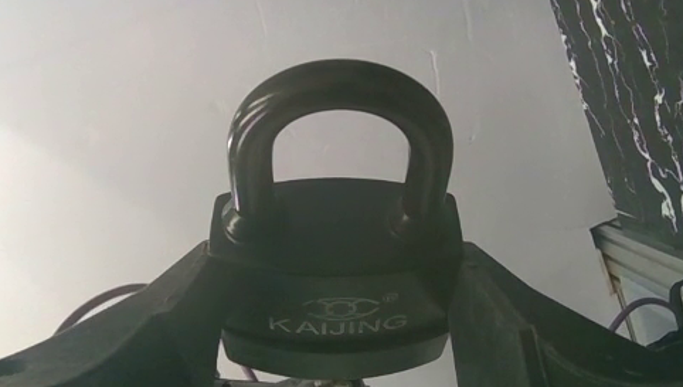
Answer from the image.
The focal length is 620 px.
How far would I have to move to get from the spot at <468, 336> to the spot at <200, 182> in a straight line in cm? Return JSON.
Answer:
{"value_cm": 68.0}
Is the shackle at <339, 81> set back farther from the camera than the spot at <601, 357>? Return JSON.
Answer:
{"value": true}
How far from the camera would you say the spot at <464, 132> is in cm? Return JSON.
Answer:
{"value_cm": 77.8}
